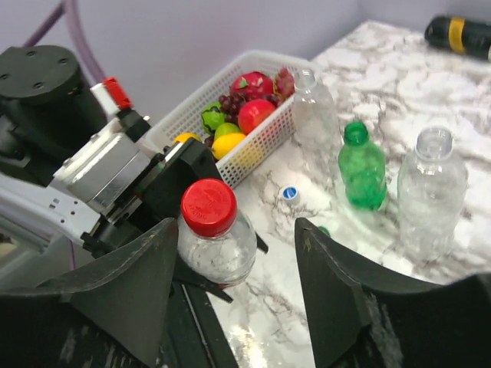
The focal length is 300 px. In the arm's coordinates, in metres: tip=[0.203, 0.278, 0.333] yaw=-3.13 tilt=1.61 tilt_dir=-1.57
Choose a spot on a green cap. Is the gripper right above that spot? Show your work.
Green cap: pixel (357, 136)
Spot straight below the gripper: (339, 362)
Error right in the image ≈ 0.092 m
Error up in the image ≈ 0.213 m
Image right, in the arm's axes = (cos(yaw), sin(yaw)) = (cos(-3.13), sin(-3.13)) = (-1.000, -0.012)
Image up, in the arm's axes = (-sin(yaw), cos(yaw)) = (0.012, -1.000)
Move = error right · image right + error up · image up = 0.092 · (-1.000, -0.012) + 0.213 · (0.012, -1.000) = (-0.089, -0.214) m
Goal = tip + move = (0.203, 0.278) + (-0.089, -0.214) = (0.114, 0.064) m
Length of the move = √((-0.089)² + (-0.214)²) = 0.232 m
Lined up (within 0.02 m)? 0.232 ≥ 0.02, so no
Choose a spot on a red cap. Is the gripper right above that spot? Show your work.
Red cap: pixel (209, 202)
Spot straight below the gripper: (339, 362)
Error right in the image ≈ -0.017 m
Error up in the image ≈ 0.020 m
Image right, in the arm's axes = (cos(yaw), sin(yaw)) = (cos(-3.13), sin(-3.13)) = (-1.000, -0.012)
Image up, in the arm's axes = (-sin(yaw), cos(yaw)) = (0.012, -1.000)
Move = error right · image right + error up · image up = -0.017 · (-1.000, -0.012) + 0.020 · (0.012, -1.000) = (0.017, -0.020) m
Goal = tip + move = (0.203, 0.278) + (0.017, -0.020) = (0.220, 0.258) m
Length of the move = √(0.017² + (-0.020)²) = 0.026 m
Lined up (within 0.02 m)? 0.026 ≥ 0.02, so no
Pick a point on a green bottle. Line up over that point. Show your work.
Green bottle: pixel (360, 160)
Spot straight below the gripper: (339, 362)
Error right in the image ≈ 0.090 m
Error up in the image ≈ 0.201 m
Image right, in the arm's axes = (cos(yaw), sin(yaw)) = (cos(-3.13), sin(-3.13)) = (-1.000, -0.012)
Image up, in the arm's axes = (-sin(yaw), cos(yaw)) = (0.012, -1.000)
Move = error right · image right + error up · image up = 0.090 · (-1.000, -0.012) + 0.201 · (0.012, -1.000) = (-0.088, -0.202) m
Goal = tip + move = (0.203, 0.278) + (-0.088, -0.202) = (0.115, 0.076) m
Length of the move = √((-0.088)² + (-0.202)²) = 0.220 m
Lined up already (within 0.02 m)? 0.220 ≥ 0.02, so no
